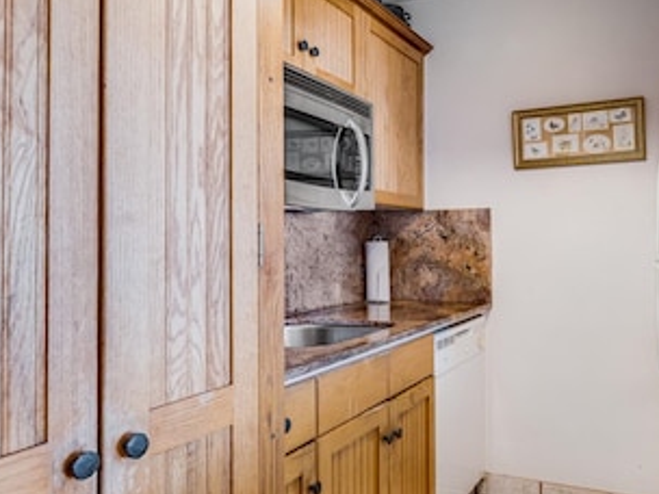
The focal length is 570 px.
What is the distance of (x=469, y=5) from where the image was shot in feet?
8.93

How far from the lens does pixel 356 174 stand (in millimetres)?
2125

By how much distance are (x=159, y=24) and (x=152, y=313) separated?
444 millimetres

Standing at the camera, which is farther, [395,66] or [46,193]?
[395,66]

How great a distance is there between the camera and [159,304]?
3.06ft

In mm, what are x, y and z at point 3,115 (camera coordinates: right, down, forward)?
(-377, -158, 767)

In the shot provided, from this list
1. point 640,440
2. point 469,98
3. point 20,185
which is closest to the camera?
point 20,185

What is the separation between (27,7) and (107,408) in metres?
0.53

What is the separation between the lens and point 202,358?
1003 mm

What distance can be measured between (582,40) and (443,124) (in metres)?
0.76

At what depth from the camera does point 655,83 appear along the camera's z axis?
2253 mm

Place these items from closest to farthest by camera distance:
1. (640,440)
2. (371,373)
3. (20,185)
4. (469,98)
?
(20,185) → (371,373) → (640,440) → (469,98)

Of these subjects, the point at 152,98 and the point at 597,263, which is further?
the point at 597,263

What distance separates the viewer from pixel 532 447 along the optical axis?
255 cm

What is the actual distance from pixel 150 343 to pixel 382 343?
3.10ft

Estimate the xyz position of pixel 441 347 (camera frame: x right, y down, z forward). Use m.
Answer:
(0.46, 0.40, 2.18)

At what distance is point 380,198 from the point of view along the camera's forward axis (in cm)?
247

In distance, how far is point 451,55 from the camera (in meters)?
2.79

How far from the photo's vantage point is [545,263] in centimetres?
251

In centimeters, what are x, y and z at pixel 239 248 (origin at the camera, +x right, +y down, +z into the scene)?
(-15, 0, 107)

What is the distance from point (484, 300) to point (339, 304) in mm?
712

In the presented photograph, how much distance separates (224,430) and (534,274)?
1.90 m

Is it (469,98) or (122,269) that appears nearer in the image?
(122,269)
